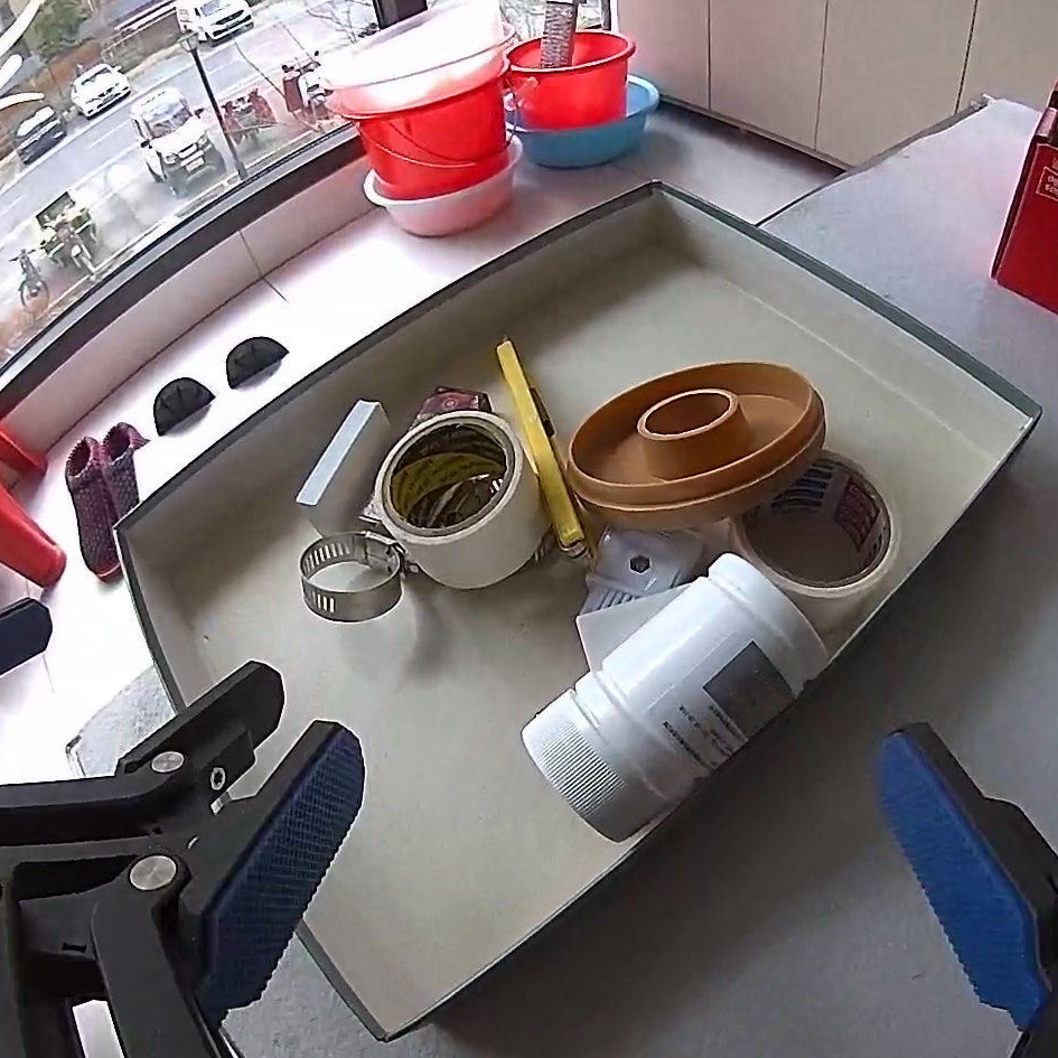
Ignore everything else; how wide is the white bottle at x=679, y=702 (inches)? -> 1.4 inches
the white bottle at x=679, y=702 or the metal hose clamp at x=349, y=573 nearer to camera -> the white bottle
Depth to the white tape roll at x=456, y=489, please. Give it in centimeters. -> 21.6 centimeters
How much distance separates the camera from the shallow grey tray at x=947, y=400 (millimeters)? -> 243 millimeters
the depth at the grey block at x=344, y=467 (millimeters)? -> 228 millimeters
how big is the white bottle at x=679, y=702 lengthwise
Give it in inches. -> 2.6 inches
